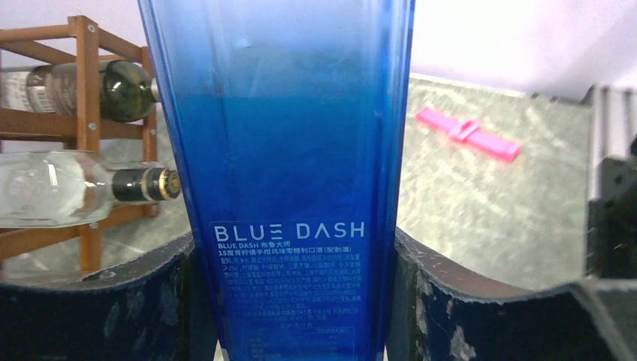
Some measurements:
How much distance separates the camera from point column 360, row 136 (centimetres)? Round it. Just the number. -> 8
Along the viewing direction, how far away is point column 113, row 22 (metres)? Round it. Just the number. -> 0.53
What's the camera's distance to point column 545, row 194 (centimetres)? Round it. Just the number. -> 41
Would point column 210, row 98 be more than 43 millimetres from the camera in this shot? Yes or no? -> yes
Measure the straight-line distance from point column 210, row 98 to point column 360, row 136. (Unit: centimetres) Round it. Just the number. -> 4
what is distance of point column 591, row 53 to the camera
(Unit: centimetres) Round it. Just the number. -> 51
